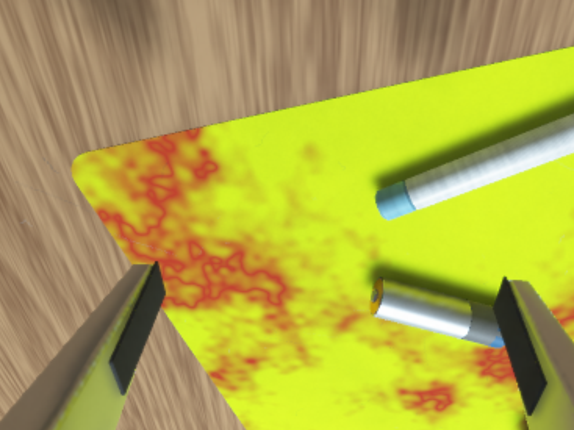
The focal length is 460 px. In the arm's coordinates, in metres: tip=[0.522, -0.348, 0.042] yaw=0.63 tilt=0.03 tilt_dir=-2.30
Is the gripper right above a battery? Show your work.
Battery: pixel (435, 311)
Going straight down, the gripper lands at: (338, 145)
Offset right in the image ≈ 0.037 m
Offset up in the image ≈ -0.062 m
Image right, in the arm's axes = (cos(yaw), sin(yaw)) = (cos(0.63), sin(0.63)) = (0.808, 0.589)
Image up, in the arm's axes = (-sin(yaw), cos(yaw)) = (-0.589, 0.808)
Move = offset right * image right + offset up * image up = 0.037 * (0.808, 0.589) + (-0.062) * (-0.589, 0.808) = (0.066, -0.028) m
Target = tip + move = (0.522, -0.348) + (0.066, -0.028) = (0.588, -0.376) m
Length of the move = sqrt(0.066^2 + (-0.028)^2) = 0.072 m
Lined up (within 0.02 m)? 0.072 >= 0.02, so no
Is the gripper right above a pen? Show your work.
Pen: pixel (573, 133)
Going straight down, the gripper lands at: (338, 145)
Offset right in the image ≈ 0.064 m
Offset up in the image ≈ 0.013 m
Image right, in the arm's axes = (cos(yaw), sin(yaw)) = (cos(0.63), sin(0.63)) = (0.808, 0.589)
Image up, in the arm's axes = (-sin(yaw), cos(yaw)) = (-0.589, 0.808)
Move = offset right * image right + offset up * image up = 0.064 * (0.808, 0.589) + 0.013 * (-0.589, 0.808) = (0.044, 0.048) m
Target = tip + move = (0.522, -0.348) + (0.044, 0.048) = (0.566, -0.300) m
Length of the move = sqrt(0.044^2 + 0.048^2) = 0.065 m
Lined up (within 0.02 m)? 0.065 >= 0.02, so no
